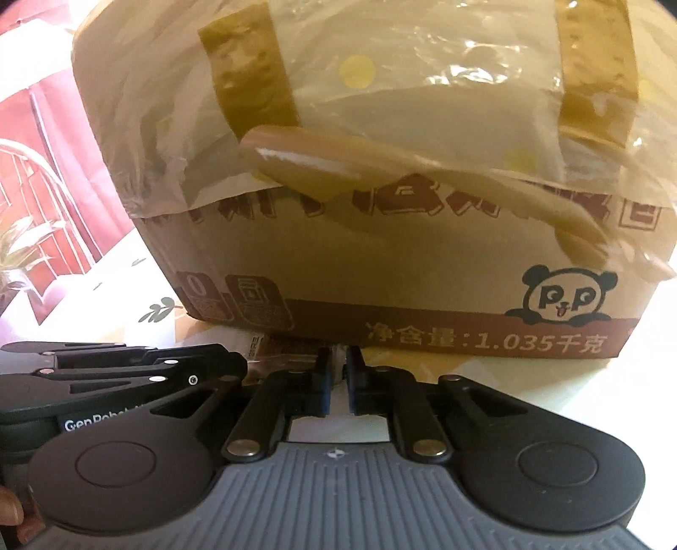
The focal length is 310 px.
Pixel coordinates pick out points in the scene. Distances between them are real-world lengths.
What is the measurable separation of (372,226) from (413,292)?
3.6 cm

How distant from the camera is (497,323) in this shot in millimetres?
131

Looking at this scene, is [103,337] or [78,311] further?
[78,311]

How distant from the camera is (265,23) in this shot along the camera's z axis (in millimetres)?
73

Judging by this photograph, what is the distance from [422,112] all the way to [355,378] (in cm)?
8.6

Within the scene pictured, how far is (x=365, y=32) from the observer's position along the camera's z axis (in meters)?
0.069

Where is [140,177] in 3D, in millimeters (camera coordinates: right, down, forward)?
(-101, -52, 133)

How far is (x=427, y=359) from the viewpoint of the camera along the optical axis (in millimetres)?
162

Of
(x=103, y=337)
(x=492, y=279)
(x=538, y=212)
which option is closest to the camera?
(x=538, y=212)

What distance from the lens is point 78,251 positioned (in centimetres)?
36.7

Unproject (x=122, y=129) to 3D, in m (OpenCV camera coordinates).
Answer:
(-0.105, -0.073, 0.115)

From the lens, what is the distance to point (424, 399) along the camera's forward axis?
76 mm

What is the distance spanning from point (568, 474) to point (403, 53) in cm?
10.8

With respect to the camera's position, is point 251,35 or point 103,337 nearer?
point 251,35

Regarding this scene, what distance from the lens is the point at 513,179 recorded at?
0.086 m

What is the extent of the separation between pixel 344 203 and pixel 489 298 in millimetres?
72

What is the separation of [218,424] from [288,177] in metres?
0.085

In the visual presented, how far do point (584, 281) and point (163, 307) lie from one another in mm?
296

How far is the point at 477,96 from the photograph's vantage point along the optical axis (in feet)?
0.234

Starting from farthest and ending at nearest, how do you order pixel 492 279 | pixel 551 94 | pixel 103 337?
pixel 103 337 → pixel 492 279 → pixel 551 94

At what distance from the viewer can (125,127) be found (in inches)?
4.52

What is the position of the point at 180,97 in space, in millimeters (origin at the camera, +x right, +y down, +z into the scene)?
(-61, -71, 97)

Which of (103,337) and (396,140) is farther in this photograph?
(103,337)
